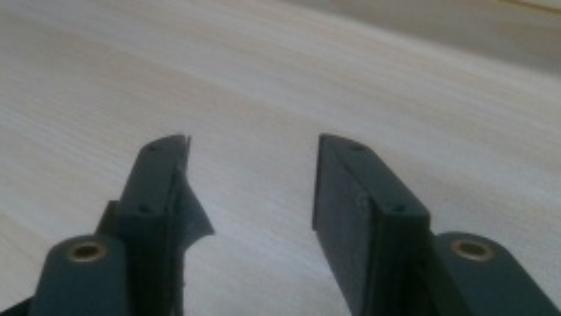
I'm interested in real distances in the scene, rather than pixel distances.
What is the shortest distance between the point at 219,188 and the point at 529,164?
95 millimetres

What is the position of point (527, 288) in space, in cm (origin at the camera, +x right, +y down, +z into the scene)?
(3.1, 1.7, 6.7)

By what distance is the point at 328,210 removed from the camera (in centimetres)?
9.9

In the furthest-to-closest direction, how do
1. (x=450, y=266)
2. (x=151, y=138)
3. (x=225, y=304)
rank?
(x=151, y=138) > (x=225, y=304) > (x=450, y=266)

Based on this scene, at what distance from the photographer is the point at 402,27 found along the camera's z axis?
0.614ft

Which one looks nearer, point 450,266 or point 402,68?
point 450,266

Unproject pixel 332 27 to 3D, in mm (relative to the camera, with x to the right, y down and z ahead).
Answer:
(20, -52, 190)

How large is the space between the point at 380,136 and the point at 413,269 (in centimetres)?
9.1

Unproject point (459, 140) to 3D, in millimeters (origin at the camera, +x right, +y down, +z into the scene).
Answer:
(56, -6, 162)

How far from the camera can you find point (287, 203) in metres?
0.154

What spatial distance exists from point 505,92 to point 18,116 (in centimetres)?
18.0

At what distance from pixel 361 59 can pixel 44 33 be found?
0.139 metres

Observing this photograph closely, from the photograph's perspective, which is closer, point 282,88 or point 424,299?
point 424,299

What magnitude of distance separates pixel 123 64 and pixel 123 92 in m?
0.015

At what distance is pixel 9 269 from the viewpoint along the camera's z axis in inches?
5.80

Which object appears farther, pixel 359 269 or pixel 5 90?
pixel 5 90

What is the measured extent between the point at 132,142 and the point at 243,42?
0.198ft

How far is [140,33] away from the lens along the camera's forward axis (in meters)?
0.197

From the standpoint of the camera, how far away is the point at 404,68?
0.581ft

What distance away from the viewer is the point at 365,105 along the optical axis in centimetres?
17.1

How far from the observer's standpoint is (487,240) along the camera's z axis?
0.253ft

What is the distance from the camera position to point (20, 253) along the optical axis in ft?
0.491

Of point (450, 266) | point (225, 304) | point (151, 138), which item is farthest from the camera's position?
point (151, 138)
